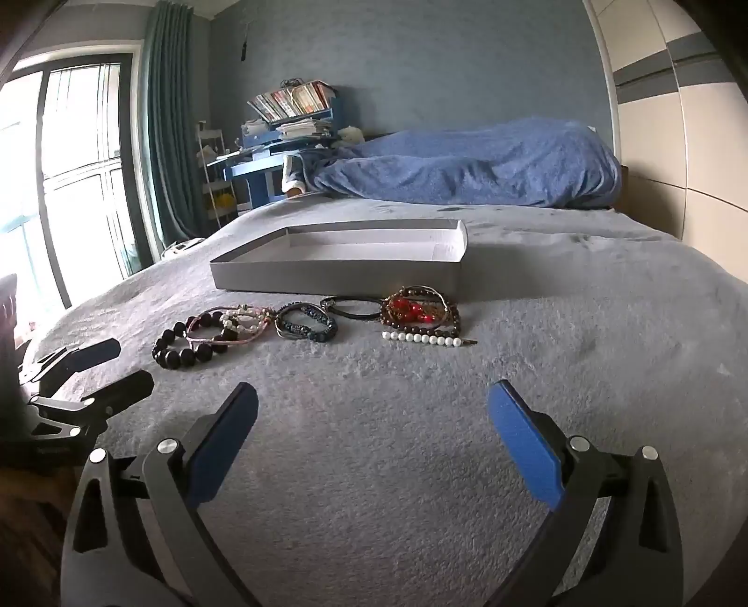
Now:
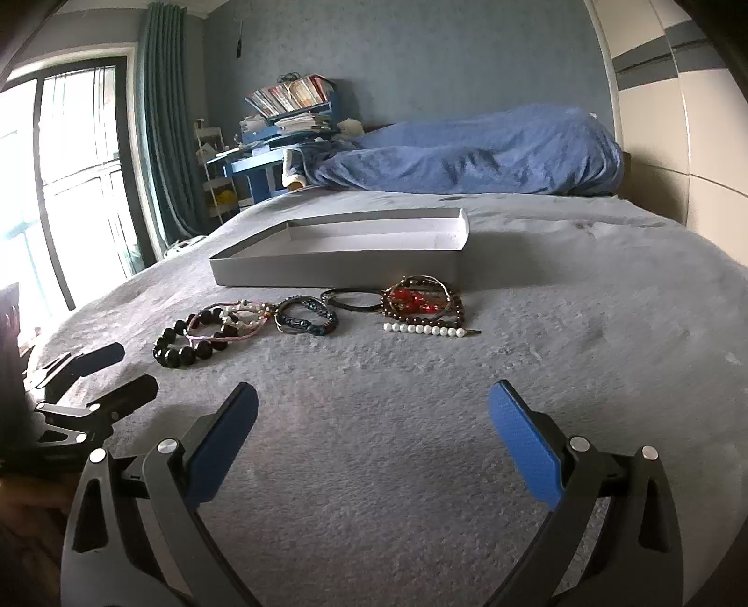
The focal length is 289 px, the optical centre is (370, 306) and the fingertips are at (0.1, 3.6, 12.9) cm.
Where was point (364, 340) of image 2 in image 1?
[364, 348]
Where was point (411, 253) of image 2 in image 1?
[409, 263]
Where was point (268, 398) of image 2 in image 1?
[269, 402]
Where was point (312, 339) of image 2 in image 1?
[312, 345]
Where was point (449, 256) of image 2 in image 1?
[447, 267]
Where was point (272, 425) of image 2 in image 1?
[274, 428]
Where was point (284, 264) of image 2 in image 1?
[284, 271]
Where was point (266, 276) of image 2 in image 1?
[266, 282]
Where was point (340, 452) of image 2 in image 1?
[341, 455]
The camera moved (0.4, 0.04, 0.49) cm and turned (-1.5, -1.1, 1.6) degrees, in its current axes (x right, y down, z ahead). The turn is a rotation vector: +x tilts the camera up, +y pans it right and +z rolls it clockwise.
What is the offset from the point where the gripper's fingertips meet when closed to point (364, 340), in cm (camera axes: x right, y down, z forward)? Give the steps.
Match in image 1: (364, 348)
Lens distortion: small
With the camera's turn undone = (364, 348) rotated by (1.5, 1.1, -1.6) degrees = (371, 340)
Shift in x = 371 - 364 = 7 px, too small to triangulate
Depth ≈ 19.1 cm
Right of the camera = (x - centre x) × depth / focal length = (364 - 370) × 19.1 / 289 = -0.4 cm
Down from the camera = (y - centre y) × depth / focal length = (340 - 306) × 19.1 / 289 = 2.2 cm
From the fingertips = (right, down, depth) - fingertips = (-0.4, 2.2, 19.1) - (0.1, 3.6, 12.9) = (-0.5, -1.4, 6.2) cm
Between the fingers? no
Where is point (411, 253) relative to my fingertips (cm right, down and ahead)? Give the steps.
Match in image 1: (409, 263)
Lens distortion: small
With the camera's turn undone = (409, 263) rotated by (1.5, 1.1, -1.6) degrees = (414, 254)
Shift in x = 414 - 411 = 3 px, too small to triangulate
Depth ≈ 23.2 cm
Right of the camera = (x - centre x) × depth / focal length = (411 - 370) × 23.2 / 289 = 3.3 cm
Down from the camera = (y - centre y) × depth / focal length = (253 - 306) × 23.2 / 289 = -4.3 cm
From the fingertips = (right, down, depth) - fingertips = (3.3, -4.3, 23.2) - (0.1, 3.6, 12.9) = (3.2, -7.9, 10.3) cm
Between the fingers? no
